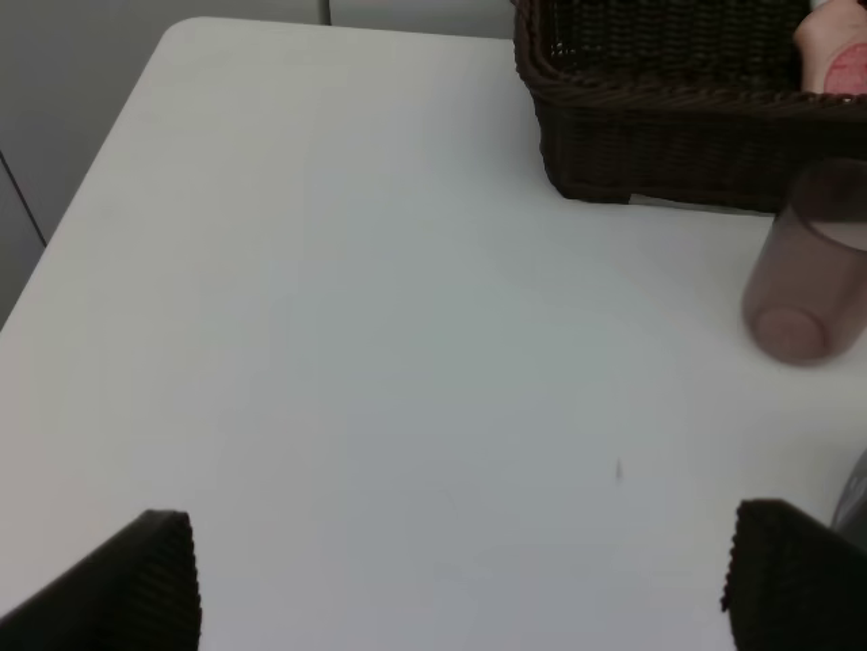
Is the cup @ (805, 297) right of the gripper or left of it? My answer: right.
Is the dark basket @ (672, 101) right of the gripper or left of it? My answer: right.
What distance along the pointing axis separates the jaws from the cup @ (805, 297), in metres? Close to 0.288m.
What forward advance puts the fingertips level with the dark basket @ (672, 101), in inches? Something like 14.1in.
